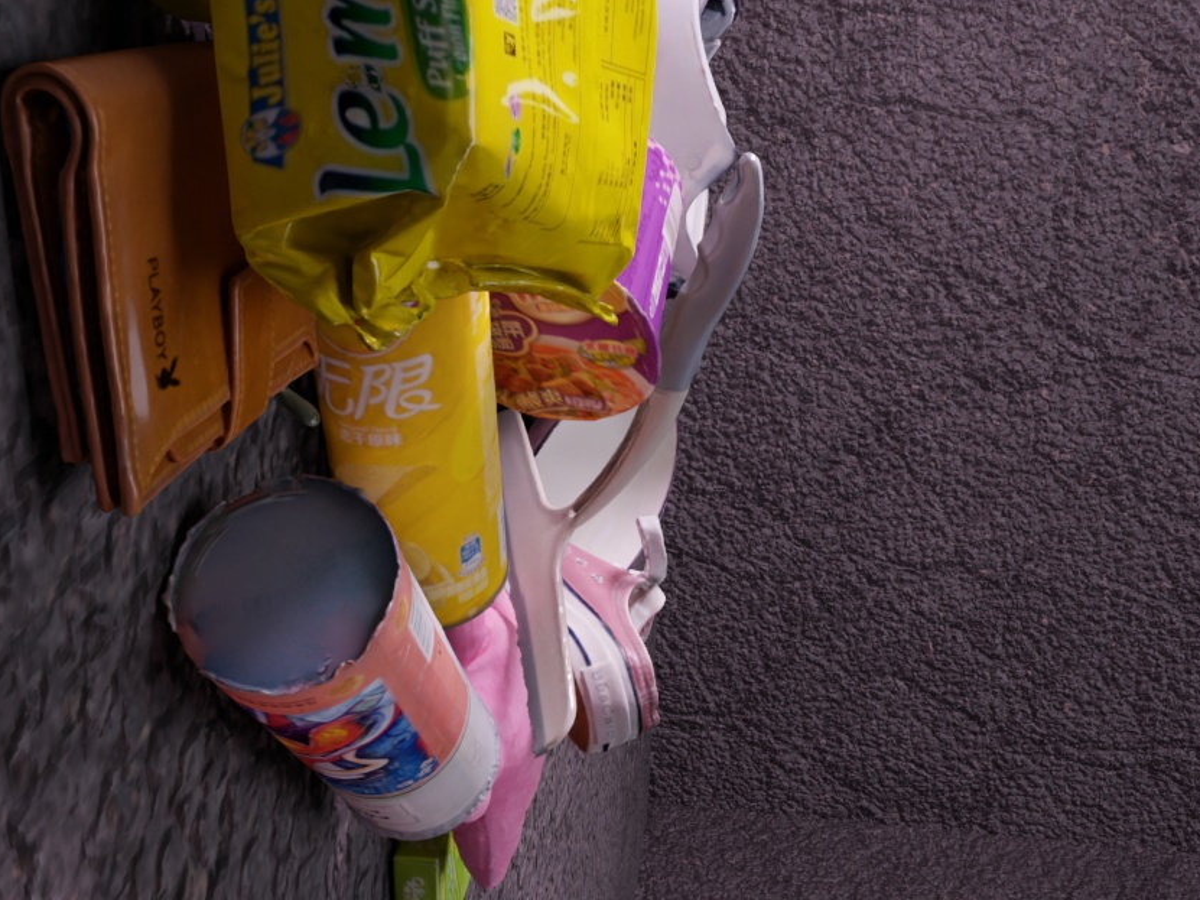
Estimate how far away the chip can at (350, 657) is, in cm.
47.7
